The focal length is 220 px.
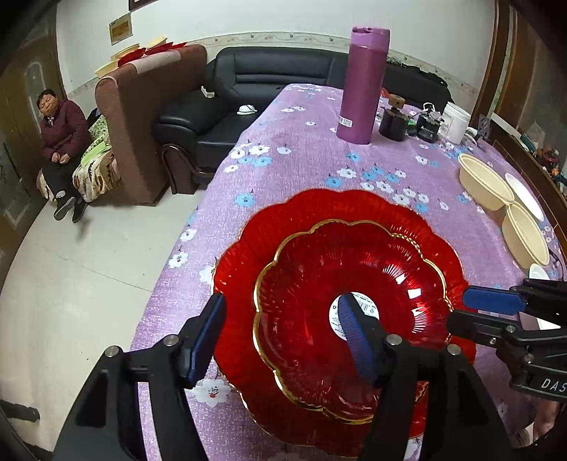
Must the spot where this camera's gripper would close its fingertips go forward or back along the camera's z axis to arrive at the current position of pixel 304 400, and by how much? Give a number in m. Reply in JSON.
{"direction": "back", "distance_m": 0.037}

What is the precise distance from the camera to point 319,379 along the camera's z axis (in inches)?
4.34

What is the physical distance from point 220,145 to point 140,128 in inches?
19.44

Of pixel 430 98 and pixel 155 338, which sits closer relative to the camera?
pixel 155 338

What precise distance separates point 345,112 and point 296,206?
245 mm

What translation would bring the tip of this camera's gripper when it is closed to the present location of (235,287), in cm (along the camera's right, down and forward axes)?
(-3.0, -0.4, 0.2)

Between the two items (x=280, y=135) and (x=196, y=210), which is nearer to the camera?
(x=196, y=210)

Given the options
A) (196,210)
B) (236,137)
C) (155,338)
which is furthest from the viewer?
(236,137)

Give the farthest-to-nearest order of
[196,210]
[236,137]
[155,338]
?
[236,137] → [196,210] → [155,338]

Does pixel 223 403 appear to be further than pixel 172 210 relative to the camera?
No

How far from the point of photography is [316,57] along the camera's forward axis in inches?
41.92

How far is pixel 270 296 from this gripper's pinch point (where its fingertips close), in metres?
0.011

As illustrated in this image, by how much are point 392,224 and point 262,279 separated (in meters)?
0.122

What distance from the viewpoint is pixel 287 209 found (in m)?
0.175

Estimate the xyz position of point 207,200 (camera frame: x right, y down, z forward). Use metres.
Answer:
(-0.085, -0.043, 0.235)

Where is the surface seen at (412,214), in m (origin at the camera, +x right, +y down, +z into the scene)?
(0.119, -0.023, 0.175)

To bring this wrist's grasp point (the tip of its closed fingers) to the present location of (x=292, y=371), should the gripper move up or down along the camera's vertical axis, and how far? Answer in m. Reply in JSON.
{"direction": "down", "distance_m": 0.042}

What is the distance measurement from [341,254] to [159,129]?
4.256 ft

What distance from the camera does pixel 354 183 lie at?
0.272 metres

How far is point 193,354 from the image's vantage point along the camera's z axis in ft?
0.219

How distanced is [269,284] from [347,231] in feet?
0.255

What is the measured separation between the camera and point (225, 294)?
128 mm

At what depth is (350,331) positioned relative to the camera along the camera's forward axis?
9.1 centimetres

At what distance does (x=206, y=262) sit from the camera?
0.181 meters

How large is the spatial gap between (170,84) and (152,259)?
3.539 ft

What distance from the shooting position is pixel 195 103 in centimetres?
109.2

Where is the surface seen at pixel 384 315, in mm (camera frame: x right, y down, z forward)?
(82, 62, 155)
